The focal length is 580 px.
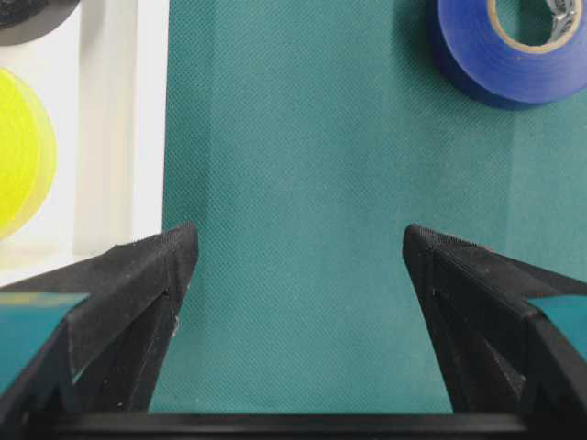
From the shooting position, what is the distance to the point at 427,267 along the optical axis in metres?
0.142

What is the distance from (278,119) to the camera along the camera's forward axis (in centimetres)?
23.4

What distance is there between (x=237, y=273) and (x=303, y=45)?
3.76 inches

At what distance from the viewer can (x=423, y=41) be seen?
23.7 centimetres

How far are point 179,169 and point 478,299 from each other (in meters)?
0.149

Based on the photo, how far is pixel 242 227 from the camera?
0.233 meters

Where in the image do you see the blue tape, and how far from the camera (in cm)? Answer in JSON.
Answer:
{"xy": [468, 64], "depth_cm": 22.0}

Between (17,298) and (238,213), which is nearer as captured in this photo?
(17,298)

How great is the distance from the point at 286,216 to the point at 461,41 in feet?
0.310

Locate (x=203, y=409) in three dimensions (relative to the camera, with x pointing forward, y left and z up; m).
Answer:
(0.233, 0.032, -0.077)

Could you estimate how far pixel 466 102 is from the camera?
238 millimetres

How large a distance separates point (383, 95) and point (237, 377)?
12.8 centimetres

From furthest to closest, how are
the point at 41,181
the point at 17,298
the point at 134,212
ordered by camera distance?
1. the point at 41,181
2. the point at 134,212
3. the point at 17,298

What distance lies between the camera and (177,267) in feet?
0.491

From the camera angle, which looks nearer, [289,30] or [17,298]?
[17,298]

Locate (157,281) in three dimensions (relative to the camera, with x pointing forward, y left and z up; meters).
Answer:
(0.135, 0.029, -0.015)

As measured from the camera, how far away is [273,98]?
9.21 inches

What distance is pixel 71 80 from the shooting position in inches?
9.02
